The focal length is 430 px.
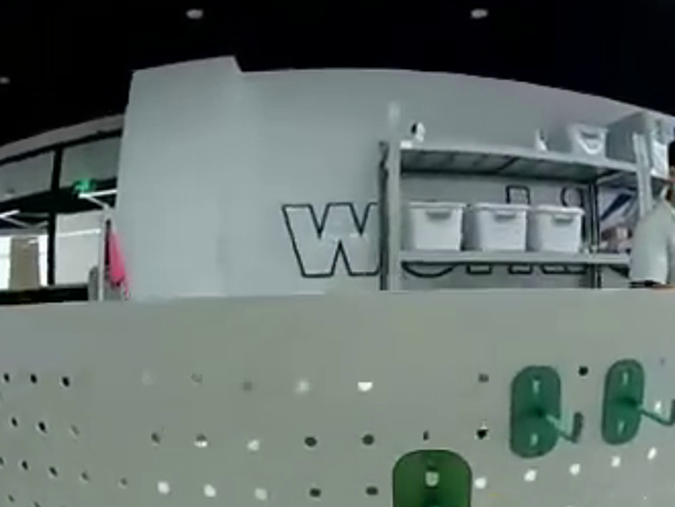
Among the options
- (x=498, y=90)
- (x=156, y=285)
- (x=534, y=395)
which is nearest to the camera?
(x=534, y=395)

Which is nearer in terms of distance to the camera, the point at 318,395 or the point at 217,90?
the point at 318,395

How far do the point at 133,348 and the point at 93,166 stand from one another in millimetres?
3814

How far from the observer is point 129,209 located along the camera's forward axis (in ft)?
8.549

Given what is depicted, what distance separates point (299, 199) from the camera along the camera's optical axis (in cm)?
270.6

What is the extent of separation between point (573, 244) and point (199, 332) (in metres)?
2.422

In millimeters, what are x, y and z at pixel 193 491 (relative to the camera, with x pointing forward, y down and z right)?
(179, 110, -75)

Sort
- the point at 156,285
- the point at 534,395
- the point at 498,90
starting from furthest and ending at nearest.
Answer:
1. the point at 498,90
2. the point at 156,285
3. the point at 534,395

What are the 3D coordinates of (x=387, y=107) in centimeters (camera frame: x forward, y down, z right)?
(274.4, -97.0, 29.6)

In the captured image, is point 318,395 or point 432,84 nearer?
point 318,395

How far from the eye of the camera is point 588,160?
2.198 m

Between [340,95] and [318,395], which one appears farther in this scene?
[340,95]

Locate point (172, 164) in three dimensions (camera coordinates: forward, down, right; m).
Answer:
(2.648, -0.592, -1.084)

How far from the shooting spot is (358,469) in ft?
0.576

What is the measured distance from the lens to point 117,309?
18.6cm

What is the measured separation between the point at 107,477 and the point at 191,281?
8.352 ft

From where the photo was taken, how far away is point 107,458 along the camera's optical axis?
182mm

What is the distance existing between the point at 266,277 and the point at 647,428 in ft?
8.423

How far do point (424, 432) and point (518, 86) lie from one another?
3.125 m

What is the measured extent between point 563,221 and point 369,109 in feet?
4.649

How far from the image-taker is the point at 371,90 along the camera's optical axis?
9.040 feet

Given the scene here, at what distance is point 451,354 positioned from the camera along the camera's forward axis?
17.6 centimetres

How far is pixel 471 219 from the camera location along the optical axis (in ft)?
7.231
